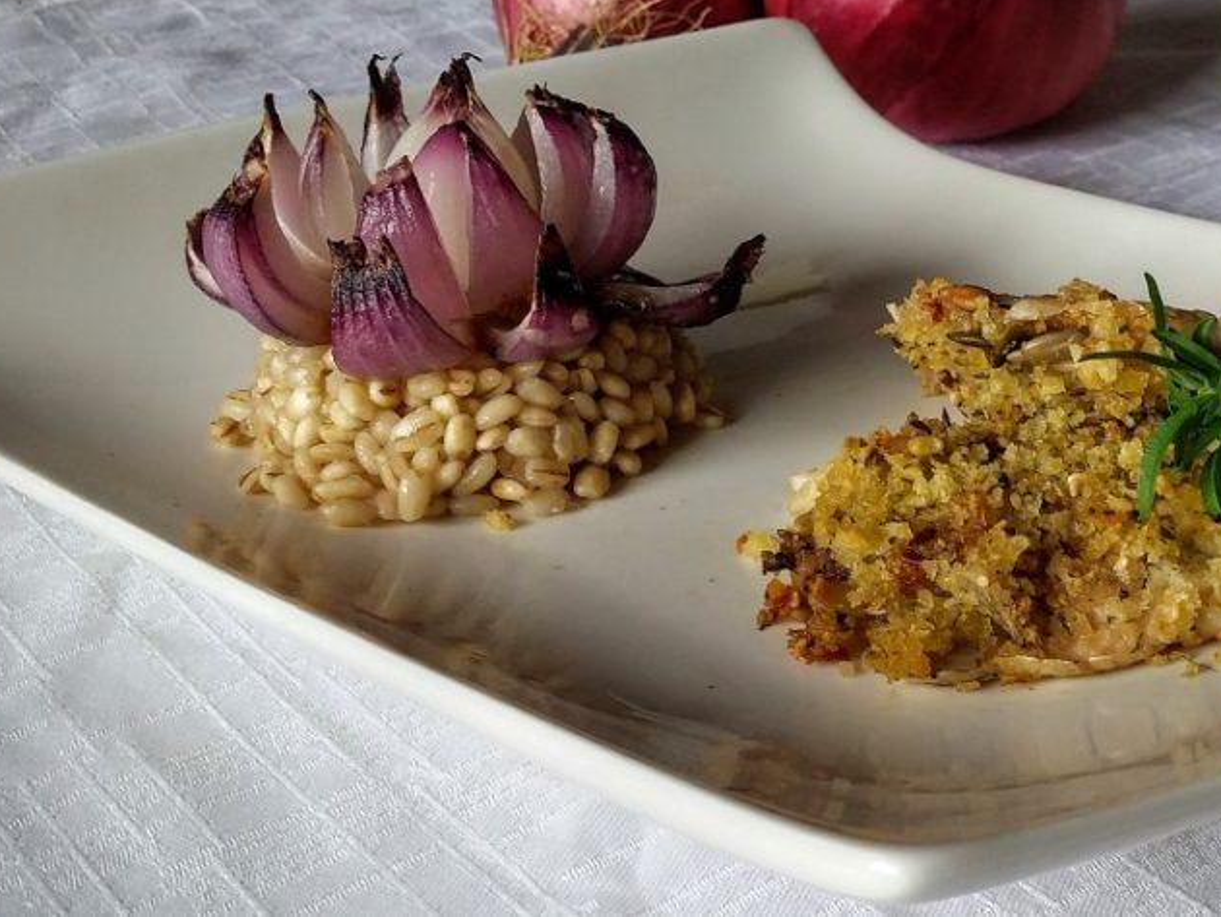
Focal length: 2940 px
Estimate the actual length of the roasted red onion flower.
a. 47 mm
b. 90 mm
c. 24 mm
b

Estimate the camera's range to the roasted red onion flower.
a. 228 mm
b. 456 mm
b

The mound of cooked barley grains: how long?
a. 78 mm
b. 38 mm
a

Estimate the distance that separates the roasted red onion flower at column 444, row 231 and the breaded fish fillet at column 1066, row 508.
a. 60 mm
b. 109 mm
b

